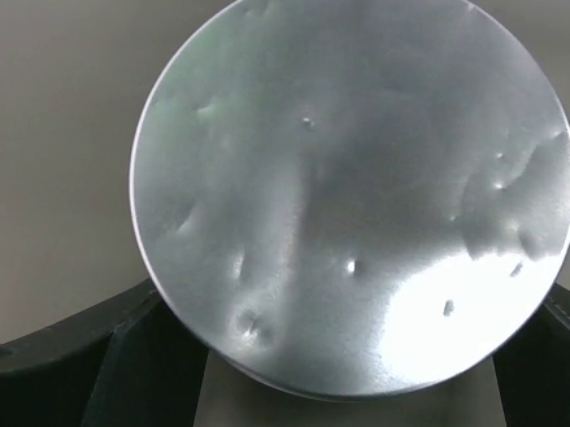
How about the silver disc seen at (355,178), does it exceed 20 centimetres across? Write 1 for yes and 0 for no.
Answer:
0
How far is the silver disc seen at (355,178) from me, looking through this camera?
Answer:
0.091 metres
